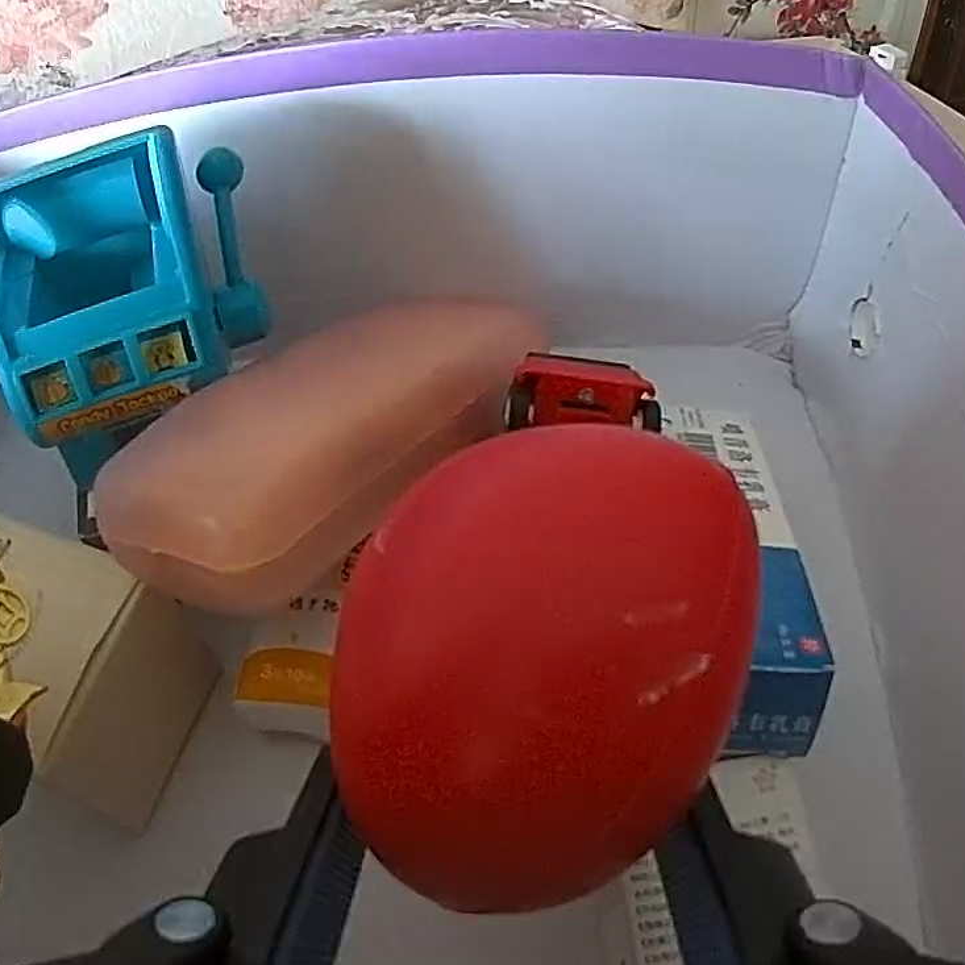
<question>Find the true width of the red egg-shaped toy.
A) 0.5 inches B) 0.9 inches C) 1.9 inches D) 0.2 inches</question>
<answer>C</answer>
<question>Seen from the camera, which is farther off, the red toy car or the pink case at (253, 485)?
A) the red toy car B) the pink case</question>
<answer>A</answer>
<question>depth of the red egg-shaped toy
A) 3.3 inches B) 5.1 inches C) 8.0 inches</question>
<answer>A</answer>
